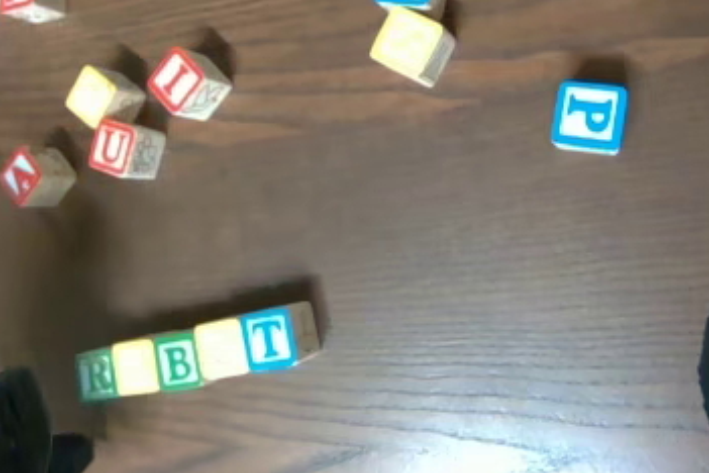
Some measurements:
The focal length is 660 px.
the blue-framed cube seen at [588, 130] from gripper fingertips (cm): 23.3
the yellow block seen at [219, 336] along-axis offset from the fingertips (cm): 21.6
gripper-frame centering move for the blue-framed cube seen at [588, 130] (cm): 10.3 to the right / 4.0 down
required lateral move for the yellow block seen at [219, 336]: left
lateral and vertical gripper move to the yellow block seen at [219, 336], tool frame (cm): 7.9 to the left / 16.7 down
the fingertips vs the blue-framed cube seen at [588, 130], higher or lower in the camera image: lower
